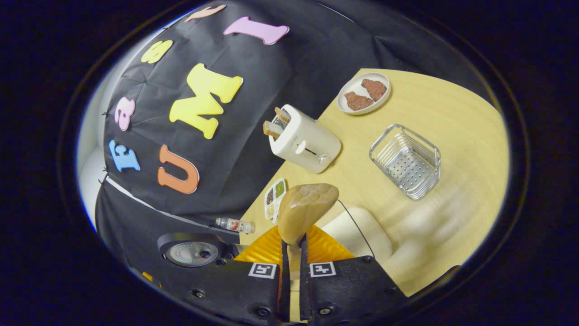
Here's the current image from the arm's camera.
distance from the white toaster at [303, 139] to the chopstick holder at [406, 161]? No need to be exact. 234 millimeters
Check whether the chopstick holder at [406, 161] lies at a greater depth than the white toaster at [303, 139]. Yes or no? No
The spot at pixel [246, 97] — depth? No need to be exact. 566 millimeters
